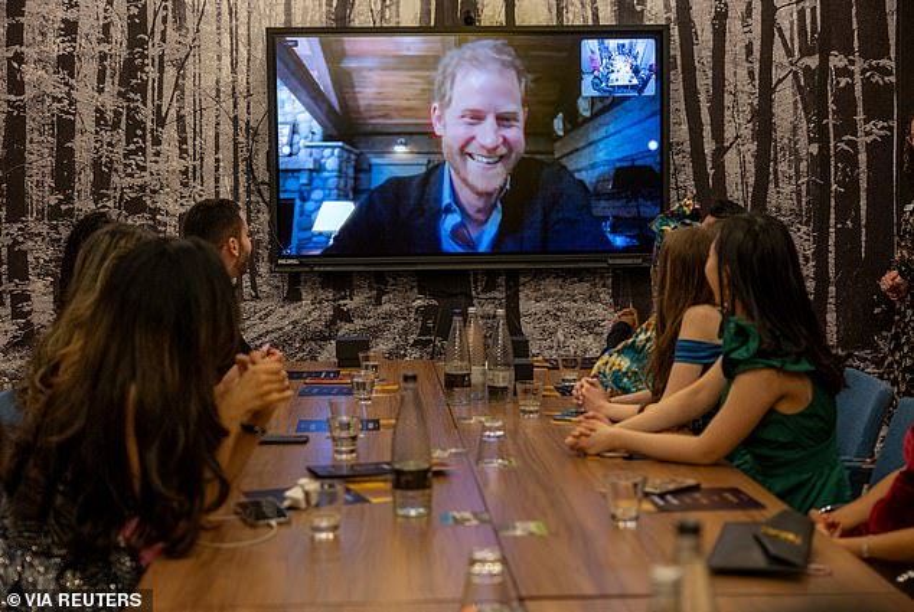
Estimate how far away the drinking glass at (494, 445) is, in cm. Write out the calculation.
Edges: (494, 418), (494, 466)
Physical size across the line of sight ≈ 11.6 cm
Size in pixels = 466 - 418 = 48 px
Focal length ≈ 1180 px
Depth = focal length * physical size / size in pixels = 1180 * 11.6 / 48 = 285.2 cm
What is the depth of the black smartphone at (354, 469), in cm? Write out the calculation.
Edges: (308, 473), (391, 467)
Physical size across the line of sight ≈ 18.2 cm
Size in pixels = sqrt((391 - 308)^2 + (473 - 467)^2) = 83 px
Depth = focal length * physical size / size in pixels = 1180 * 18.2 / 83 = 258.7 cm
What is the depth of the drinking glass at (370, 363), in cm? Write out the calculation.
Edges: (376, 352), (376, 380)
Physical size across the line of sight ≈ 10.0 cm
Size in pixels = 380 - 352 = 28 px
Depth = focal length * physical size / size in pixels = 1180 * 10.0 / 28 = 421.4 cm
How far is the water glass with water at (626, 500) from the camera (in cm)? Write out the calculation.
Edges: (623, 472), (623, 528)
Physical size across the line of sight ≈ 10.1 cm
Size in pixels = 528 - 472 = 56 px
Depth = focal length * physical size / size in pixels = 1180 * 10.1 / 56 = 212.8 cm
